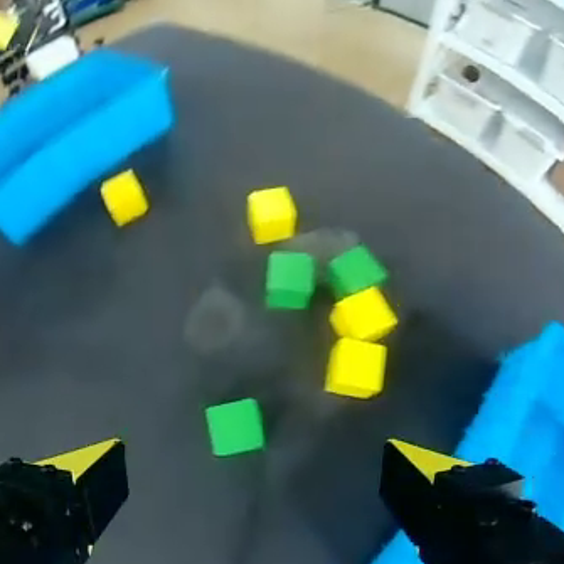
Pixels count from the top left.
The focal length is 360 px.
Could you tell me the width of the green cube at (234, 425)? Roughly is fine. Say it as you would aloud.
=> Three centimetres.
Distance between the small yellow cube at (123, 191) and the green cube at (234, 425) please
Roughly is fine. Say it as you would aloud.
=> Twenty-two centimetres.
Say which is nearer to the lens: the green cube at (234, 425) or the small yellow cube at (123, 191).
=> The green cube.
